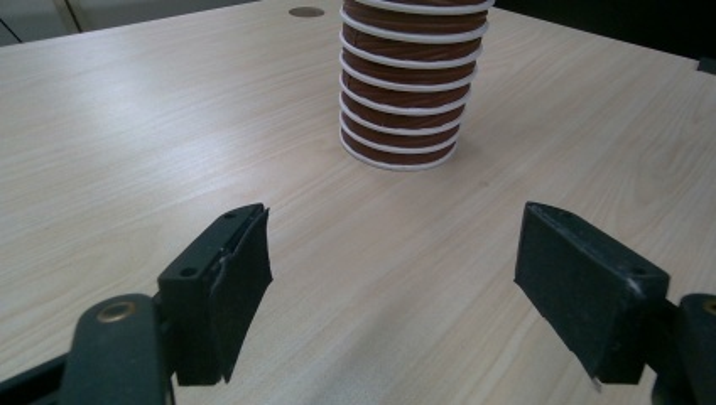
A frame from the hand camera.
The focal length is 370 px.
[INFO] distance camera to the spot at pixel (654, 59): 16.9 inches
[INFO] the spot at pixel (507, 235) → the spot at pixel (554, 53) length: 12.9 inches
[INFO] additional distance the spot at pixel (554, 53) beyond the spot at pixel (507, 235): 8.7 inches
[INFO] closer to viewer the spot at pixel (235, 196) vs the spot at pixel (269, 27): the spot at pixel (235, 196)
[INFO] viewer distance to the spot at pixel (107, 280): 6.8 inches
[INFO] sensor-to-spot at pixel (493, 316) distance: 6.6 inches
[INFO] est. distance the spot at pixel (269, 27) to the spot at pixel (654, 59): 18.1 inches
